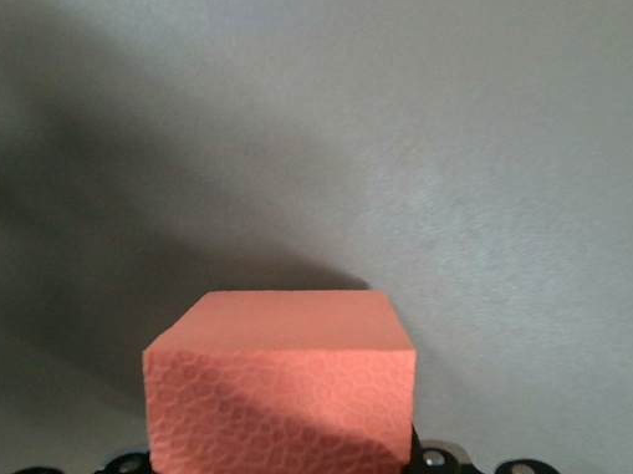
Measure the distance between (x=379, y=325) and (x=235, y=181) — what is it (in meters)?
0.074

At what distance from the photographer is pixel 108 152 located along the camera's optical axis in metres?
0.163

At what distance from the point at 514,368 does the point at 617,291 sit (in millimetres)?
47

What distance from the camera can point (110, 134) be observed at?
16.3cm

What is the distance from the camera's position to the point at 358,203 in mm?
167

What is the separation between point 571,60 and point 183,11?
0.133 m

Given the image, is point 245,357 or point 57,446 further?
point 57,446

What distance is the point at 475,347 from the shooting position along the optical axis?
0.568 feet

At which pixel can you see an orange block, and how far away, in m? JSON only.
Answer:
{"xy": [280, 414], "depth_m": 0.103}

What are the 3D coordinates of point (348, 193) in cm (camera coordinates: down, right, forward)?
(-1.5, 1.1, 16.6)

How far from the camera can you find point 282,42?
0.161 meters

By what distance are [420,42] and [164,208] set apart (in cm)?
10.4

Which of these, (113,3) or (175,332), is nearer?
(175,332)

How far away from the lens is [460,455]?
17.0cm

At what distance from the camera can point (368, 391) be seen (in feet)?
0.338

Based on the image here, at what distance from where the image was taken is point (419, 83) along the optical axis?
0.535 ft

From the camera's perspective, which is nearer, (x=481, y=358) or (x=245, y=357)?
(x=245, y=357)

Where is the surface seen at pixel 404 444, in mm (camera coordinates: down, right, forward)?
(46, 20, 107)
